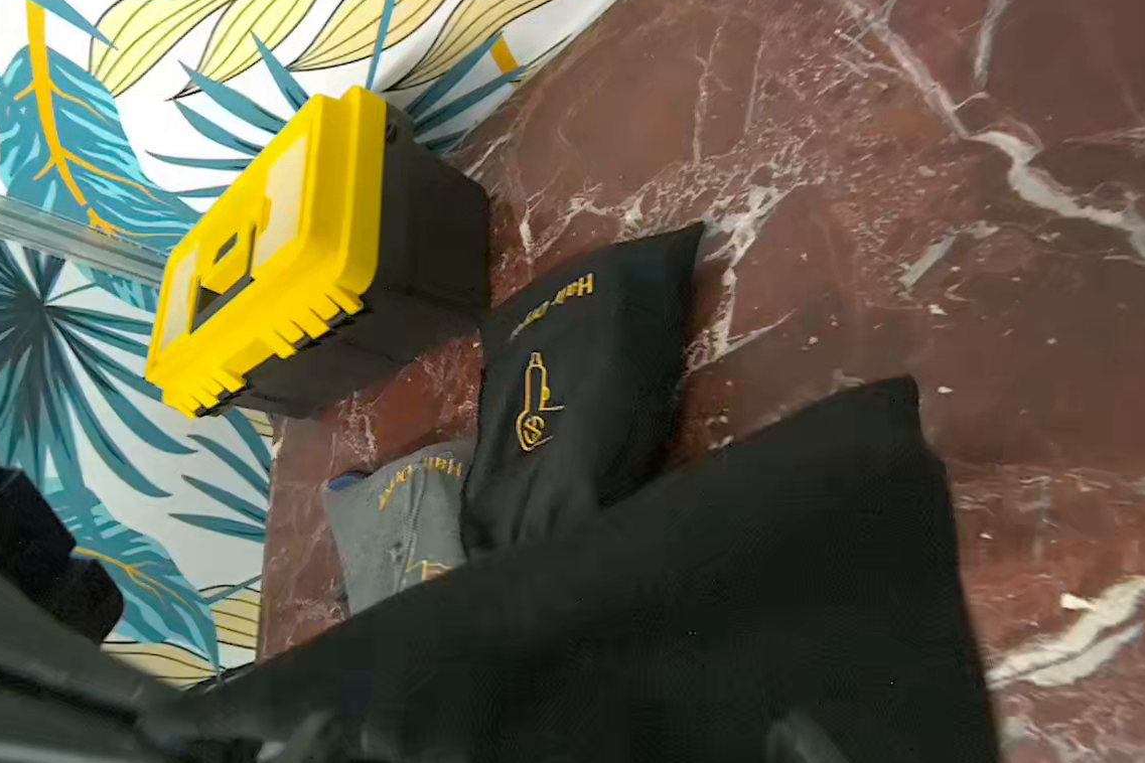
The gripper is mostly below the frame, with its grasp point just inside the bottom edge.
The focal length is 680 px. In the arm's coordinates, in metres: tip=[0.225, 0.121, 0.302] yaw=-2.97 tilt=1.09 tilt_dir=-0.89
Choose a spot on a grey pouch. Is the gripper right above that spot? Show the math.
Grey pouch: at (389, 514)
Where the gripper would land: (1023, 710)
Offset right in the picture ≈ -0.375 m
Offset up in the picture ≈ 0.118 m
Picture right, in the arm's axes = (cos(yaw), sin(yaw)) = (cos(-2.97), sin(-2.97)) = (-0.985, -0.171)
Picture up, in the arm's axes = (-sin(yaw), cos(yaw)) = (0.171, -0.985)
Move = offset right × picture right + offset up × picture up = -0.375 × (-0.985, -0.171) + 0.118 × (0.171, -0.985) = (0.390, -0.052) m
Target = tip + move = (0.225, 0.121) + (0.390, -0.052) = (0.615, 0.069) m
Length of the move = √(0.390² + (-0.052)²) = 0.393 m
Lined up (within 0.02 m)? 0.393 ≥ 0.02, so no
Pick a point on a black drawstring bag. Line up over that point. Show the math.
Black drawstring bag: at (583, 342)
Where the gripper would land: (1023, 710)
Offset right in the picture ≈ -0.181 m
Offset up in the picture ≈ 0.195 m
Picture right, in the arm's axes = (cos(yaw), sin(yaw)) = (cos(-2.97), sin(-2.97)) = (-0.985, -0.171)
Picture up, in the arm's axes = (-sin(yaw), cos(yaw)) = (0.171, -0.985)
Move = offset right × picture right + offset up × picture up = -0.181 × (-0.985, -0.171) + 0.195 × (0.171, -0.985) = (0.212, -0.161) m
Target = tip + move = (0.225, 0.121) + (0.212, -0.161) = (0.437, -0.040) m
Length of the move = √(0.212² + (-0.161)²) = 0.266 m
Already lined up (within 0.02 m)? 0.266 ≥ 0.02, so no
